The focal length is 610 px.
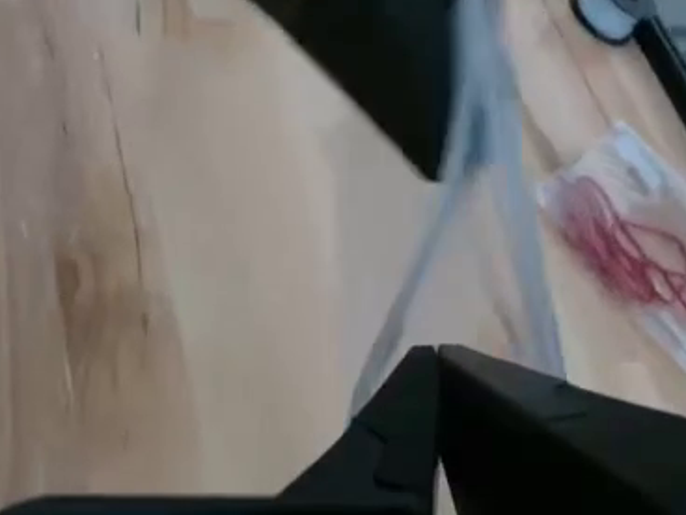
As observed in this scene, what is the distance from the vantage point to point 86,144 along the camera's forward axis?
0.940ft

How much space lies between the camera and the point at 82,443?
0.23m

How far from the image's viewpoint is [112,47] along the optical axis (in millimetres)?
317

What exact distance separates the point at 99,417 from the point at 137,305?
4.9 cm

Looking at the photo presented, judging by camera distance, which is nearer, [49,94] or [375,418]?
[375,418]

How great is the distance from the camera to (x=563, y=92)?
458 mm

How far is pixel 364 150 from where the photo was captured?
0.35 meters

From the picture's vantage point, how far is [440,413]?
0.261 ft

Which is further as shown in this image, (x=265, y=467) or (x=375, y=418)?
(x=265, y=467)

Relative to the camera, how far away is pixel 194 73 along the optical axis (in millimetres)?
330

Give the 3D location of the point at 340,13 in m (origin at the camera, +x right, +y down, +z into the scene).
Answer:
(0.000, -0.036, 0.090)

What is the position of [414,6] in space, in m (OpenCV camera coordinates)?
(0.010, -0.035, 0.084)

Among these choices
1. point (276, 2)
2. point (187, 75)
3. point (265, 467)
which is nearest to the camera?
point (276, 2)

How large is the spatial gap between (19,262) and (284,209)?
12.0 cm

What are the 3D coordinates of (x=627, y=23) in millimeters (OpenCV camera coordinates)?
(245, -202, 507)

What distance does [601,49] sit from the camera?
0.51m

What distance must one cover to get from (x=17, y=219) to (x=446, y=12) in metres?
0.23

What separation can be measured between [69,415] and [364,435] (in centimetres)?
19.8

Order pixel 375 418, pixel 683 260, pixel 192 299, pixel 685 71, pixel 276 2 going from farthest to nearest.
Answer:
pixel 685 71 > pixel 683 260 > pixel 192 299 > pixel 276 2 > pixel 375 418

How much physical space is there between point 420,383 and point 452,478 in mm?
18

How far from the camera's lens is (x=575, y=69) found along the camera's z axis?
1.572ft

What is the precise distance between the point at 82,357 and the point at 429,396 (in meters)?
0.20

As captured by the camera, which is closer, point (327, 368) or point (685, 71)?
point (327, 368)
